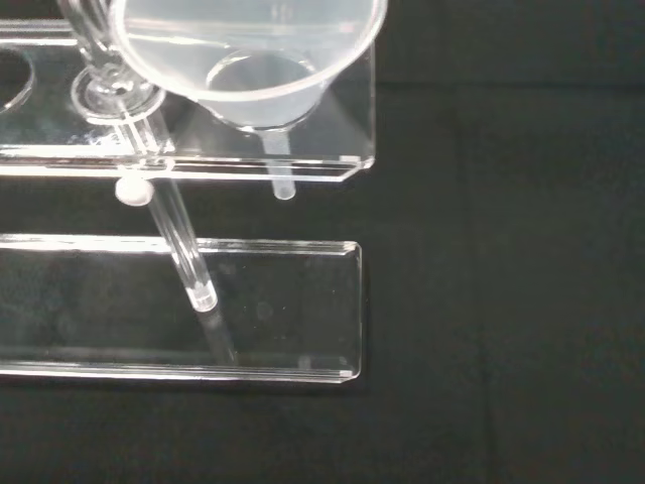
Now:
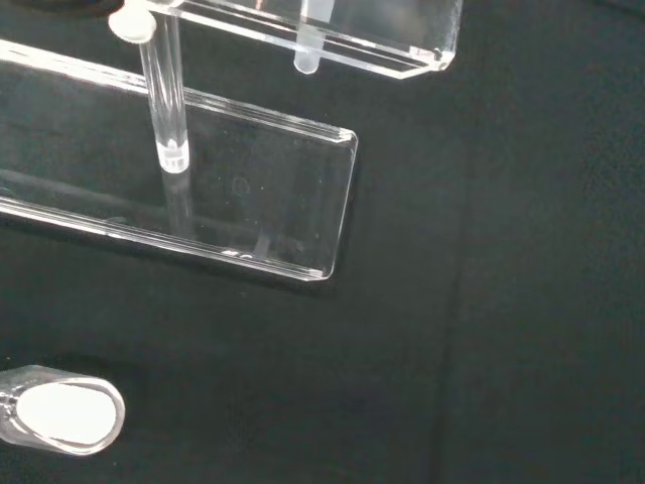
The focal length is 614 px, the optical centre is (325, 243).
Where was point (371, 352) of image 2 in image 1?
[413, 438]
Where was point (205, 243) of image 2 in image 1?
[243, 367]
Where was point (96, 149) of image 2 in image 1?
[138, 306]
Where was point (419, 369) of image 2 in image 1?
[463, 445]
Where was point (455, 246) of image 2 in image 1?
[471, 322]
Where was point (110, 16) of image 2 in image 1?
[116, 188]
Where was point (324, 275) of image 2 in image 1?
[353, 374]
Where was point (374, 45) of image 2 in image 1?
[317, 162]
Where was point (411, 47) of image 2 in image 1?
[341, 156]
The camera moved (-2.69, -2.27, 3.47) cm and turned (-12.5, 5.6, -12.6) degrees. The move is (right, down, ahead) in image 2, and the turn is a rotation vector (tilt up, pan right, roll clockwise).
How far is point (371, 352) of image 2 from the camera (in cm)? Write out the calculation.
Match in image 1: (413, 438)
Lens distortion: small
Without the rotation = (413, 438) rotated by (12.5, -5.6, 12.6) degrees = (322, 305)
Disparity in x = 322 - 371 = -49 px
Pixels from centre = 322 - 325 = -3 px
Depth = (focal length · move right - pixels from centre · move ahead) / disparity = (614 · (-2.69) - (-3) · 3.47) / (-49) = (-1651.66 - (-10.41)) / (-49) = -1641.25 / (-49) = 33.5 cm
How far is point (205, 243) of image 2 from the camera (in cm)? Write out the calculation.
Match in image 1: (243, 367)
Lens distortion: small
Without the rotation = (243, 367) rotated by (12.5, -5.6, 12.6) degrees = (172, 206)
Disparity in y = 206 - 243 = -37 px
Pixels from centre = 206 - 243 = -37 px
Depth = (focal length · move down - pixels from centre · move ahead) / disparity = (614 · (-2.27) - (-37) · 3.47) / (-37) = (-1393.78 - (-128.39)) / (-37) = -1265.39 / (-37) = 34.2 cm
